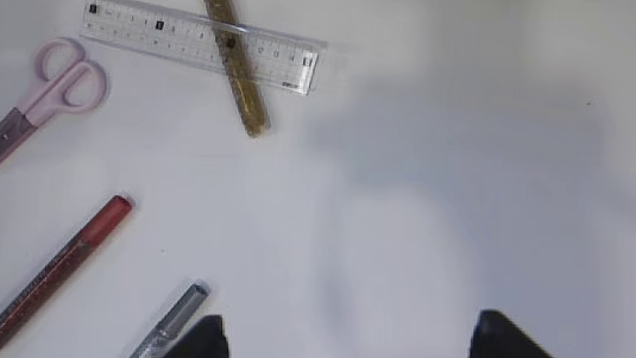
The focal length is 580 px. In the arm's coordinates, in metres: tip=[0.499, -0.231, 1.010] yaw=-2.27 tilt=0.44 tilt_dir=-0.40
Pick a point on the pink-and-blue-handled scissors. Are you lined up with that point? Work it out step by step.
Pink-and-blue-handled scissors: pixel (48, 98)
Going straight down, the gripper lands at: (391, 248)
Offset right in the picture ≈ -0.215 m
Offset up in the picture ≈ 0.094 m
Picture right, in the arm's axes = (cos(yaw), sin(yaw)) = (cos(-2.27), sin(-2.27)) = (-0.644, -0.765)
Picture up, in the arm's axes = (-sin(yaw), cos(yaw)) = (0.765, -0.644)
Move = offset right * picture right + offset up * picture up = -0.215 * (-0.644, -0.765) + 0.094 * (0.765, -0.644) = (0.210, 0.104) m
Target = tip + move = (0.499, -0.231) + (0.210, 0.104) = (0.709, -0.127) m
Length of the move = sqrt(0.210^2 + 0.104^2) = 0.234 m
Lined up (within 0.02 m)? 0.234 >= 0.02, so no
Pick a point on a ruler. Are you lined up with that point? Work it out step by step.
Ruler: pixel (283, 60)
Going straight down, the gripper lands at: (391, 248)
Offset right in the picture ≈ -0.063 m
Offset up in the picture ≈ 0.112 m
Picture right, in the arm's axes = (cos(yaw), sin(yaw)) = (cos(-2.27), sin(-2.27)) = (-0.644, -0.765)
Picture up, in the arm's axes = (-sin(yaw), cos(yaw)) = (0.765, -0.644)
Move = offset right * picture right + offset up * picture up = -0.063 * (-0.644, -0.765) + 0.112 * (0.765, -0.644) = (0.126, -0.024) m
Target = tip + move = (0.499, -0.231) + (0.126, -0.024) = (0.625, -0.255) m
Length of the move = sqrt(0.126^2 + (-0.024)^2) = 0.128 m
Lined up (within 0.02 m)? 0.128 >= 0.02, so no
